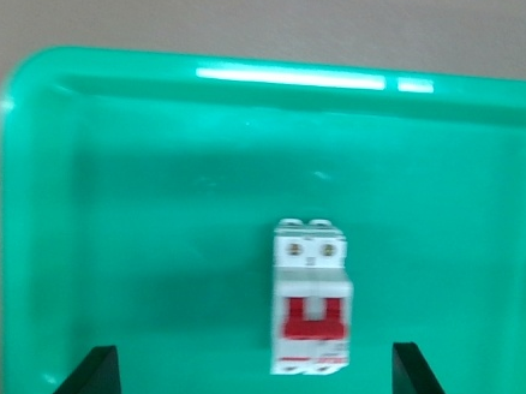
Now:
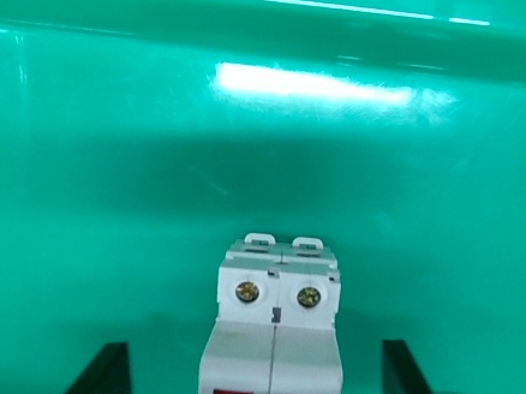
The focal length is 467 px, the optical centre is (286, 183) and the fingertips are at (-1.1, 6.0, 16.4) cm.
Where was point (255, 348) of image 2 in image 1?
[304, 275]
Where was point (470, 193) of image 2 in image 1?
[415, 187]
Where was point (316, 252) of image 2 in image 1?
[327, 227]
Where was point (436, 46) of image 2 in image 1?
[389, 104]
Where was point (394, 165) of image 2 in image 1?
[369, 172]
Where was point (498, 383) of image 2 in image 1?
[441, 302]
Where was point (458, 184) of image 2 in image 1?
[408, 181]
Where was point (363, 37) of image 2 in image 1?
[346, 100]
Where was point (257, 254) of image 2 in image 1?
[293, 229]
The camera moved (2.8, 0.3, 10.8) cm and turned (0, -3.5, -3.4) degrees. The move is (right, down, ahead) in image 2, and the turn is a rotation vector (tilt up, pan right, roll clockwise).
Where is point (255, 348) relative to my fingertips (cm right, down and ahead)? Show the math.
Match in image 1: (304, 275)
Lens distortion: small
Corrected for the turn = (304, 275) rotated by (0, 3.5, 3.4) degrees = (327, 277)
Parallax in x = 327 - 255 = 72 px
Pixels from centre = 327 - 286 = 41 px
Depth = (focal length × move right - pixels from centre × move ahead) / parallax = (467 × 2.8 - 41 × 10.8) / 72 = (1307.6 - 442.8) / 72 = 864.8 / 72 = 12.0 cm
Right of the camera = (x - centre x) × depth / focal length = (255 - 286) × 12.0 / 467 = -0.8 cm
Down from the camera = (y - centre y) × depth / focal length = (348 - 183) × 12.0 / 467 = 4.2 cm
Offset = (right, down, depth) - fingertips = (-0.8, 4.2, 12.0) - (-1.1, 6.0, 16.4) = (0.3, -1.8, -4.4) cm
Would closing now pinch that exact spot? no
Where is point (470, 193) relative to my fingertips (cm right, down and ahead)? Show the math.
Match in image 1: (415, 187)
Lens distortion: small
Corrected for the turn = (415, 187) rotated by (0, 3.5, 3.4) degrees = (446, 196)
Parallax in x = 446 - 470 = -24 px
Pixels from centre = 446 - 286 = 160 px
Depth = (focal length × move right - pixels from centre × move ahead) / parallax = (467 × 2.8 - 160 × 10.8) / (-24) = (1307.6 - 1728) / (-24) = -420.4 / (-24) = 17.5 cm
Right of the camera = (x - centre x) × depth / focal length = (470 - 286) × 17.5 / 467 = 6.9 cm
Down from the camera = (y - centre y) × depth / focal length = (193 - 183) × 17.5 / 467 = 0.4 cm
Offset = (right, down, depth) - fingertips = (6.9, 0.4, 17.5) - (-1.1, 6.0, 16.4) = (8.0, -5.6, 1.1) cm
Would closing now pinch that exact spot? no
